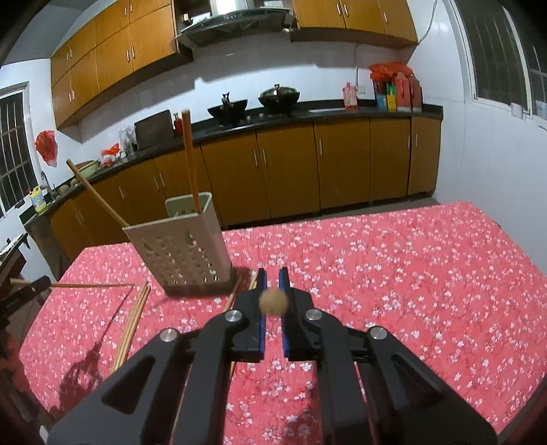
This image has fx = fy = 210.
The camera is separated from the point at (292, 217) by 1.629 m.
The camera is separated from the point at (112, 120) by 1.538 m.
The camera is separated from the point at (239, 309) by 0.080 m.
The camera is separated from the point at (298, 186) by 1.472 m.
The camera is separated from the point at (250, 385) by 0.181 m.
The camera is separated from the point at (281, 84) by 1.557 m.
